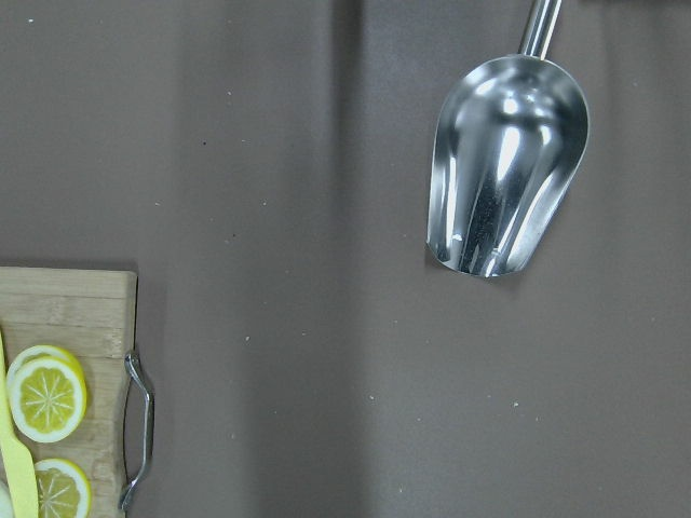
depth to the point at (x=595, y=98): 362 mm.
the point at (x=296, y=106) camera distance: 383 mm.
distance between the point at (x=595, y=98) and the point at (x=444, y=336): 204 mm.
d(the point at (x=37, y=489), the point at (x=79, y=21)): 364 mm.
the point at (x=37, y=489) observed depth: 361 mm.
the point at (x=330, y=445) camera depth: 366 mm.
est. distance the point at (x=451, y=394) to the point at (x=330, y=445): 96 mm.
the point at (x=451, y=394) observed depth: 360 mm.
